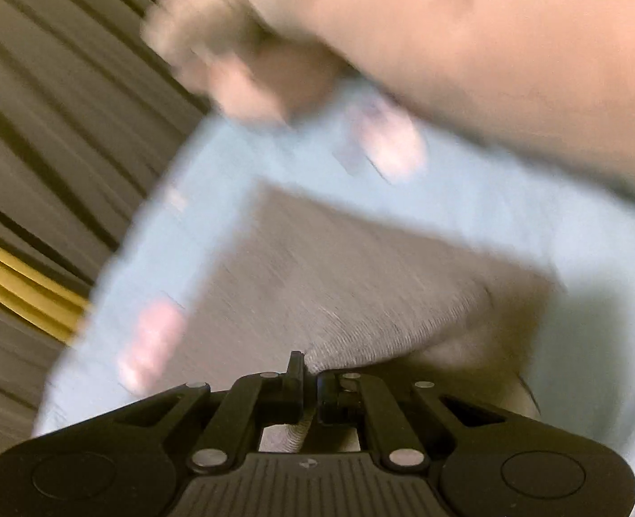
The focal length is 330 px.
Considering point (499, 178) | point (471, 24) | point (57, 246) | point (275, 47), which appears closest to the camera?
point (471, 24)

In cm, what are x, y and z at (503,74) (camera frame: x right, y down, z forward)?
(10.0, -10.1, 14.2)

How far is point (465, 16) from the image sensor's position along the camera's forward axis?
0.458 ft

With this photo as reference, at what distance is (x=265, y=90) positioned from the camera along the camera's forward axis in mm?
362

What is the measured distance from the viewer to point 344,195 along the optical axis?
0.28m

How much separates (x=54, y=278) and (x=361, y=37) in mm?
1283

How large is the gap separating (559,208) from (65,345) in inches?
58.34

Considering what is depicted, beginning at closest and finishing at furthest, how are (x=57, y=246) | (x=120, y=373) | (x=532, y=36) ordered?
(x=532, y=36), (x=120, y=373), (x=57, y=246)

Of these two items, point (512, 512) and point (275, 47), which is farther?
point (275, 47)

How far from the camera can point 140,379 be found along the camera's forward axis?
0.32m

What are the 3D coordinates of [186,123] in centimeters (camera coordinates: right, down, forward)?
(-50.0, -53.0, 116.0)

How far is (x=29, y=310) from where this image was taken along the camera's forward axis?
0.91m

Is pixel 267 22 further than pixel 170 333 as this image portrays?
No

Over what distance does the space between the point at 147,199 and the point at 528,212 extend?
4.214 feet

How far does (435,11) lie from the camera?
152mm

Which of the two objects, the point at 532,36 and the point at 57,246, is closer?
the point at 532,36

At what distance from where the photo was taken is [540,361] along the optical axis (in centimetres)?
13.5

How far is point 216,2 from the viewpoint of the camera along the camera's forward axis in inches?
8.35

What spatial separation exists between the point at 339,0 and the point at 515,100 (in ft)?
0.47

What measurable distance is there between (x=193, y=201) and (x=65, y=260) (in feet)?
3.15

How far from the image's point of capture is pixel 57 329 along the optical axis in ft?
3.26

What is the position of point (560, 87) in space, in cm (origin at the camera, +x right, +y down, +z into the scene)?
(12.2, -8.9, 12.0)

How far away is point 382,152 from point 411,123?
4.1cm
